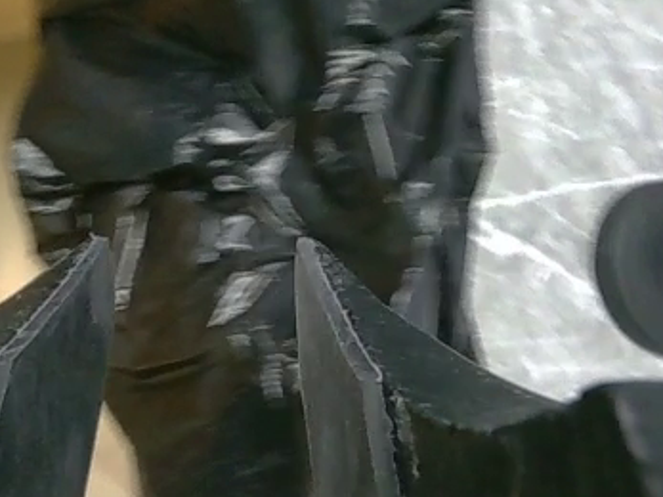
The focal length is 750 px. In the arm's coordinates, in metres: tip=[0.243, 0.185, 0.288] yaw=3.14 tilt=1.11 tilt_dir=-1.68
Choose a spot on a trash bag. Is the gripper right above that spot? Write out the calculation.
Trash bag: pixel (255, 86)
Where the gripper would land: (177, 271)
Error right in the image ≈ 0.018 m
Error up in the image ≈ 0.045 m
Image right, in the arm's axes = (cos(yaw), sin(yaw)) = (cos(3.14), sin(3.14)) = (-1.000, 0.002)
Image up, in the arm's axes = (-sin(yaw), cos(yaw)) = (-0.002, -1.000)
Move = error right × image right + error up × image up = 0.018 × (-1.000, 0.002) + 0.045 × (-0.002, -1.000) = (-0.018, -0.045) m
Target = tip + move = (0.243, 0.185) + (-0.018, -0.045) = (0.225, 0.140) m
Distance to move = √((-0.018)² + (-0.045)²) = 0.048 m
Lined up (within 0.02 m)? 0.048 ≥ 0.02, so no
